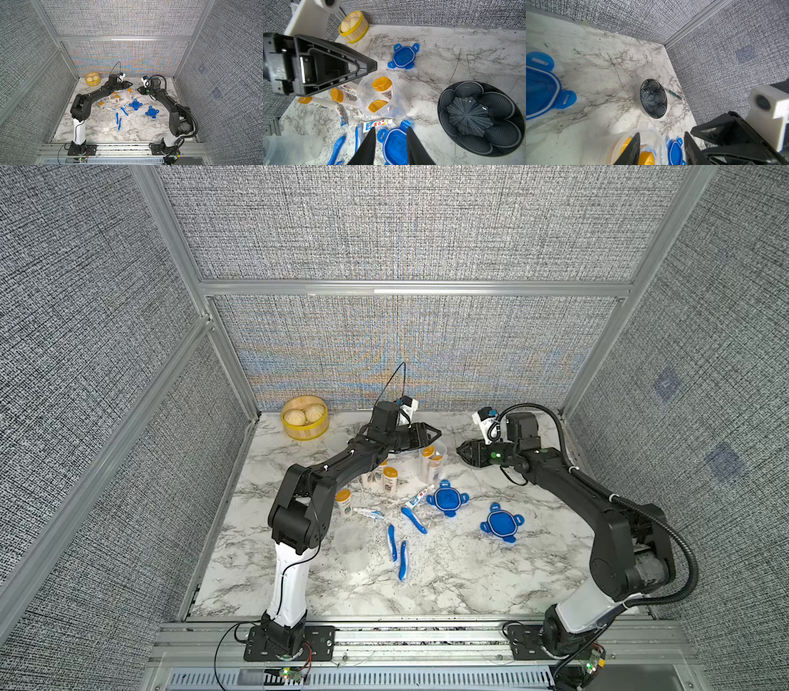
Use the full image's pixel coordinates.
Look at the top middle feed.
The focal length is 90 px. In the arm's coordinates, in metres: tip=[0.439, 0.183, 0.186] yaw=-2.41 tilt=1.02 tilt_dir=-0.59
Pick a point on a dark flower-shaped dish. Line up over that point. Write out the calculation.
Dark flower-shaped dish: at (479, 117)
Where the gripper would land: (417, 134)
Offset right in the picture ≈ 0.132 m
Offset up in the picture ≈ 0.030 m
Picture right, in the arm's axes = (cos(yaw), sin(yaw)) = (cos(-2.41), sin(-2.41)) = (-0.744, -0.668)
Picture up, in the arm's axes = (-sin(yaw), cos(yaw)) = (0.668, -0.744)
Move = offset right × picture right + offset up × picture up = 0.132 × (-0.744, -0.668) + 0.030 × (0.668, -0.744) = (-0.078, -0.110) m
Goal = tip + move = (0.439, 0.183) + (-0.078, -0.110) = (0.361, 0.073) m
Distance to move = √((-0.078)² + (-0.110)²) = 0.135 m
Lined up before the move (within 0.02 m)? 0.135 ≥ 0.02, so no
